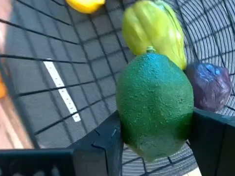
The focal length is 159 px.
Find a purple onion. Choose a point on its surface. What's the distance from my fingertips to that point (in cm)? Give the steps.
Where the fingertips would meet: at (153, 115), depth: about 10.9 cm
Purple onion: at (211, 87), depth: about 19.2 cm
Forward = object depth - fingertip depth = 19.2 - 10.9 = 8.3 cm
Right of the fingertips: about 7.8 cm
Down from the fingertips: about -1.9 cm
Straight-line distance = sqrt(forward^2 + right^2 + down^2) = sqrt(8.3^2 + 7.8^2 + (-1.9)^2) = 11.5 cm
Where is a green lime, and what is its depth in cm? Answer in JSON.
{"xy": [153, 105], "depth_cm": 8.2}
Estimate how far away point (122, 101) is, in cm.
8.8
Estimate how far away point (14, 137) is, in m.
0.225
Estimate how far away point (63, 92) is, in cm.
22.8
